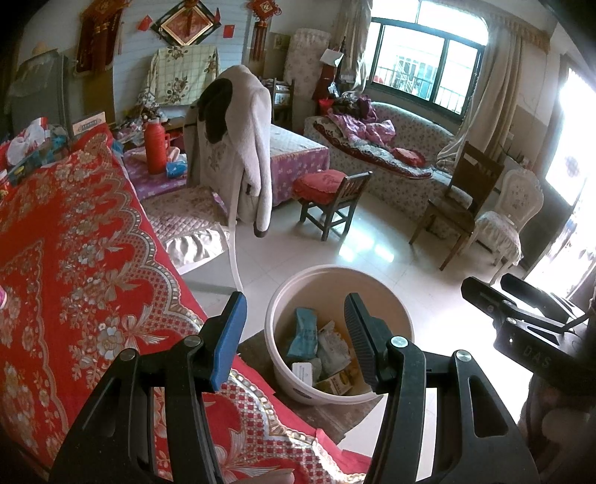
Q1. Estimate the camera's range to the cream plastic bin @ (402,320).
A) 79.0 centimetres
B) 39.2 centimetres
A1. B) 39.2 centimetres

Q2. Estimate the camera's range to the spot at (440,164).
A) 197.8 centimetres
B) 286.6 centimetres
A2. A) 197.8 centimetres

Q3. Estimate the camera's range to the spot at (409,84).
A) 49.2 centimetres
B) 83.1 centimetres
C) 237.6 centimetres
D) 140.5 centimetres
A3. C) 237.6 centimetres

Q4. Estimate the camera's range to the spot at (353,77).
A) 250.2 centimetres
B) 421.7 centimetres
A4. A) 250.2 centimetres

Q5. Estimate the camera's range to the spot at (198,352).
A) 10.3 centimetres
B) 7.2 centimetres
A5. B) 7.2 centimetres

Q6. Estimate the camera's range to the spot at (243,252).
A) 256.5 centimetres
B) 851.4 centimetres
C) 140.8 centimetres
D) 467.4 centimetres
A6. C) 140.8 centimetres

